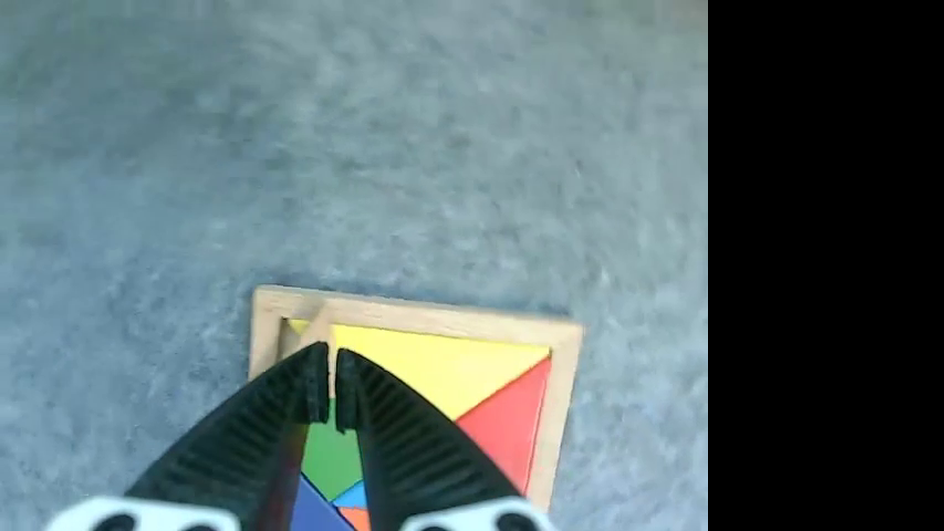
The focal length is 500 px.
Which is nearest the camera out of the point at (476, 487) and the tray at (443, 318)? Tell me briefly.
Closer: the point at (476, 487)
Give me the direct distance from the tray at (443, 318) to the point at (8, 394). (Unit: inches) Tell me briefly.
Looks like 7.2 in.
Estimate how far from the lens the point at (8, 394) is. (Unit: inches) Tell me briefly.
Close to 8.2 in.
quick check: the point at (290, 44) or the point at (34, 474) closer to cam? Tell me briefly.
the point at (290, 44)
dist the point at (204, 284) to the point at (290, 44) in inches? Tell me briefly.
Best guess: 3.7 in.
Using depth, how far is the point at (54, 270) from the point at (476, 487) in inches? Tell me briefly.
About 7.3 in apart.
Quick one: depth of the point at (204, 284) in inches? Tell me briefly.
I'd say 7.6 in.
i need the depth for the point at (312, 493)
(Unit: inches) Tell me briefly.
Roughly 7.7 in.
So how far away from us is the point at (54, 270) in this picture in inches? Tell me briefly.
It's roughly 7.8 in from the lens.
